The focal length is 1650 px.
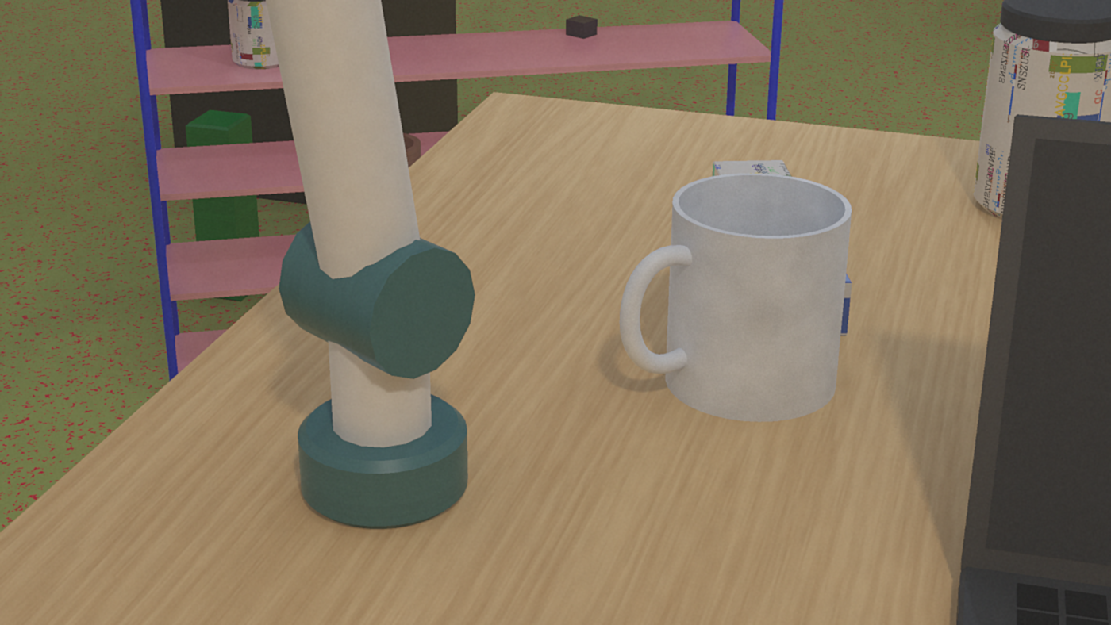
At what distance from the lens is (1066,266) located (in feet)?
2.184

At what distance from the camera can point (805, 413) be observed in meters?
0.831

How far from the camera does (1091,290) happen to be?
26.16 inches

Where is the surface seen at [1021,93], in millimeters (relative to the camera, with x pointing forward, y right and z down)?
(1030, 291, -137)

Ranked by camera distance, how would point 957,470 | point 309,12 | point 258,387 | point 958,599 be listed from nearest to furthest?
point 309,12 → point 958,599 → point 957,470 → point 258,387

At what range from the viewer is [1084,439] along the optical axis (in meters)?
0.672

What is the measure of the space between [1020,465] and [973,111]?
9.070 feet

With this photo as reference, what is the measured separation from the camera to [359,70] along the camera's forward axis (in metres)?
0.648

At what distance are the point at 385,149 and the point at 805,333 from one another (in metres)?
0.249

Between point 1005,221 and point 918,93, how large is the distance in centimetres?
284.6

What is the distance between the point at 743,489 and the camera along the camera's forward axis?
76.6 centimetres

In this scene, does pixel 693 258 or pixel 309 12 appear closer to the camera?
pixel 309 12

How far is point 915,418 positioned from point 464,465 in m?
0.237

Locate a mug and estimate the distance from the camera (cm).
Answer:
(748,297), 79.7 cm

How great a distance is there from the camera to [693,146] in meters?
1.199

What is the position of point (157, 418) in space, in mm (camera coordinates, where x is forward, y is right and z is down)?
(824, -199, 53)

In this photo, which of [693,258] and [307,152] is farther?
[693,258]

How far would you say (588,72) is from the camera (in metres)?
3.547
